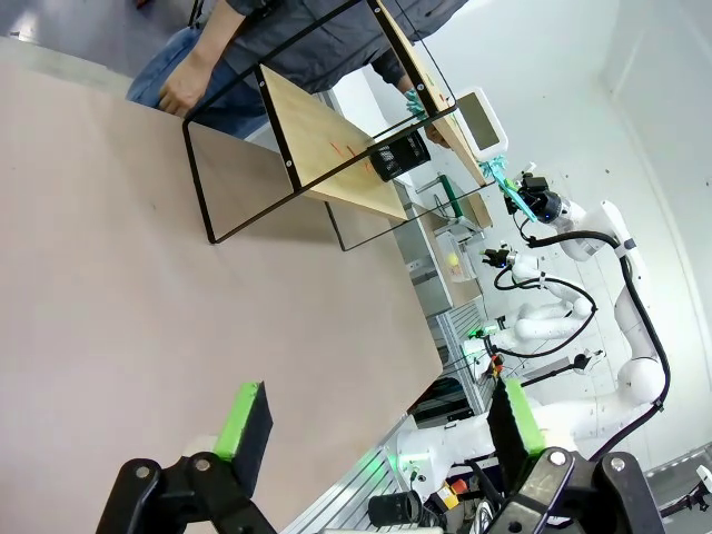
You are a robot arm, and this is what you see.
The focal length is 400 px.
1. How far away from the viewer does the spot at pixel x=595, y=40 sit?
I'd estimate 2.28 m.
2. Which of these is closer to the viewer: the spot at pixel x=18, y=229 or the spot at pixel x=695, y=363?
Pretty sure it's the spot at pixel x=18, y=229.
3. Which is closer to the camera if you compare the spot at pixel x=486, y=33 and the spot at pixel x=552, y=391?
the spot at pixel x=486, y=33
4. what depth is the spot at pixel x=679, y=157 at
About 2.30 m from the camera.
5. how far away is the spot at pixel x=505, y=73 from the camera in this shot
It's roughly 2.68 m from the lens.
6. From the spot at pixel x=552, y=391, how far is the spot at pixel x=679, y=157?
Estimated: 2.32 m.
